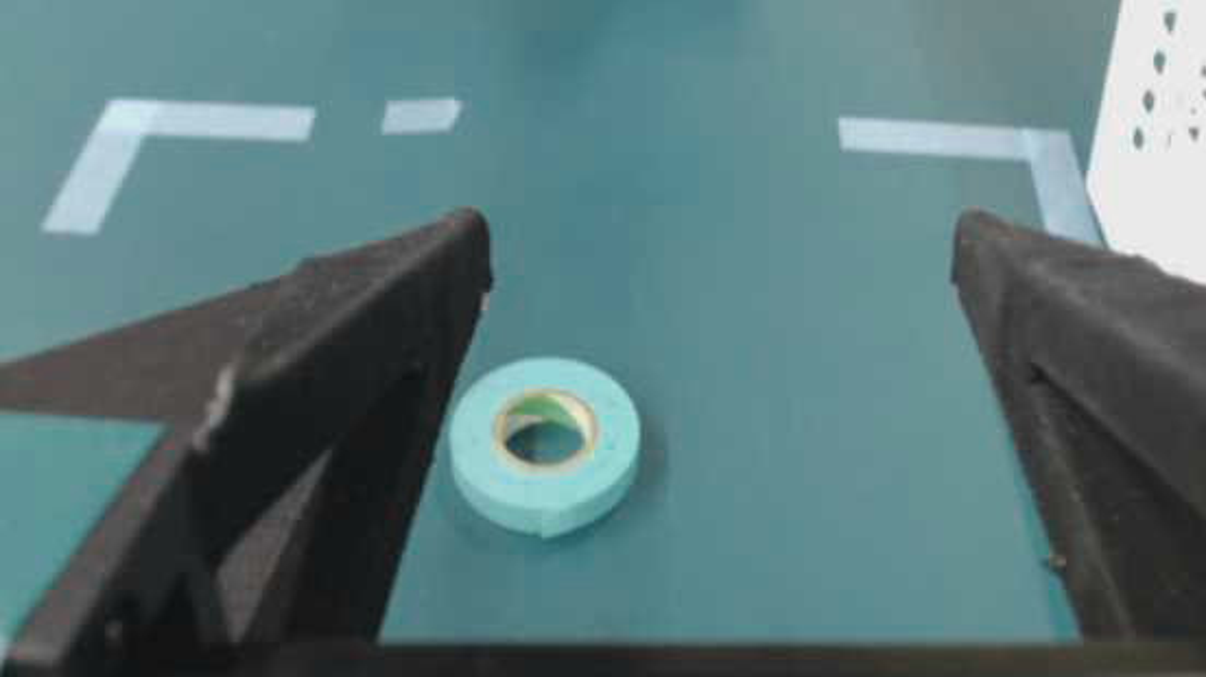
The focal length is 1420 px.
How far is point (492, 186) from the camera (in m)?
0.49
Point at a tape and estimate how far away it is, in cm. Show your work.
Location: (547, 499)
Edge pixels: (451, 448), (639, 448)
Apparent span = 639 - 451 = 188 px
True span: about 5.2 cm
Depth = focal length * true span / apparent span = 1420 * 5.2 / 188 = 39.3 cm
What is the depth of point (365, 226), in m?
0.47
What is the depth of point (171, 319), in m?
0.11
